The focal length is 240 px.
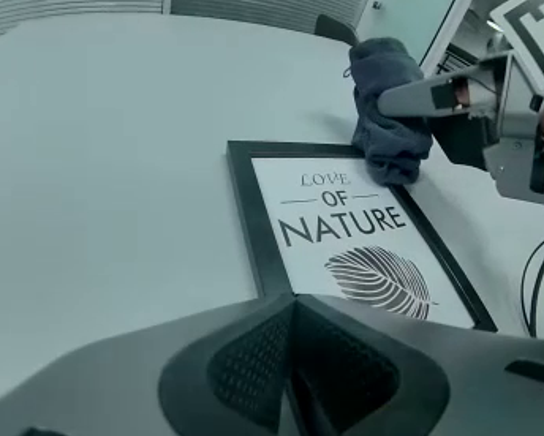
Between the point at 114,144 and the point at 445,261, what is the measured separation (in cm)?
28.5

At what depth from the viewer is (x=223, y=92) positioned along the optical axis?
264mm

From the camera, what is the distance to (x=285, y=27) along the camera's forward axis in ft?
3.42

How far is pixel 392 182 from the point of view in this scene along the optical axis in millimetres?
205

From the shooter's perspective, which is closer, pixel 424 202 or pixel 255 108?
pixel 424 202

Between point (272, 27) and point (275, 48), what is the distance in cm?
25.1

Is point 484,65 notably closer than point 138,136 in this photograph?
Yes

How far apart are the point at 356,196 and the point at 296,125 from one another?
116 millimetres

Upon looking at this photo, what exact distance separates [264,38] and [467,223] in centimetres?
56.2

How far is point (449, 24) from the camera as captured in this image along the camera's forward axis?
4.363ft

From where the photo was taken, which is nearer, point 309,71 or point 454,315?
point 454,315

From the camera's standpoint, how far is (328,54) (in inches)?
20.24

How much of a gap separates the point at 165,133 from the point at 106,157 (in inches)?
2.15

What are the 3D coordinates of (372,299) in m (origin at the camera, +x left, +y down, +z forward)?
(-0.060, 0.051, 0.137)

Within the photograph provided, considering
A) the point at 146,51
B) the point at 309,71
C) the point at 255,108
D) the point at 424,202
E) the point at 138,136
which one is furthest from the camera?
the point at 309,71

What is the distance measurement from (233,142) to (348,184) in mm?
103

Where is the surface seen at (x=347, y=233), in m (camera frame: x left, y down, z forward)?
(-0.052, 0.011, 0.163)

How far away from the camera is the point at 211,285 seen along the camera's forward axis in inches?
5.24

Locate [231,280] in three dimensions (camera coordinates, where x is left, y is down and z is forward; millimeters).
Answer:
(23, 36, 138)

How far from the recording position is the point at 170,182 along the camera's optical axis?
16.7 cm

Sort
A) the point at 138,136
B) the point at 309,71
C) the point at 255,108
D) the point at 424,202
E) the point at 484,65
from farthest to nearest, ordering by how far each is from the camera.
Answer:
the point at 309,71 > the point at 255,108 > the point at 424,202 > the point at 138,136 > the point at 484,65

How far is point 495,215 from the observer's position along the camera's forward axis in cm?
24.2

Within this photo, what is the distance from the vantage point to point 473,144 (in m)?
0.17
